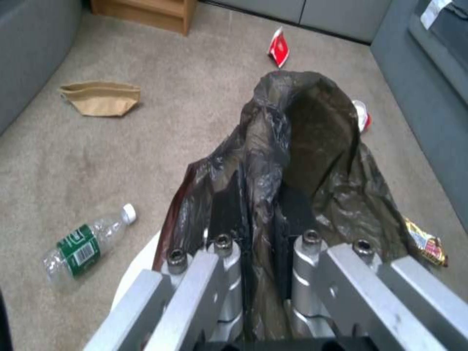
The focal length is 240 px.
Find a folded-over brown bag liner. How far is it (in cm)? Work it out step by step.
Position in the image: (100, 99)
Endpoints: (66, 98), (139, 98)
Span in pixels = 139 - 66 = 73 px
True span: about 20.6 cm
Depth = focal length * true span / span in pixels = 240 * 20.6 / 73 = 67.7 cm
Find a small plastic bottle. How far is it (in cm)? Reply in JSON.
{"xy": [82, 247], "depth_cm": 45.6}
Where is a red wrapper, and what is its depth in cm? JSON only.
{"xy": [278, 50], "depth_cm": 105.2}
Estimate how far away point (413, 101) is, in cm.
97.1
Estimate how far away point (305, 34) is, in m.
1.288
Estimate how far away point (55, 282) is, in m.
0.439
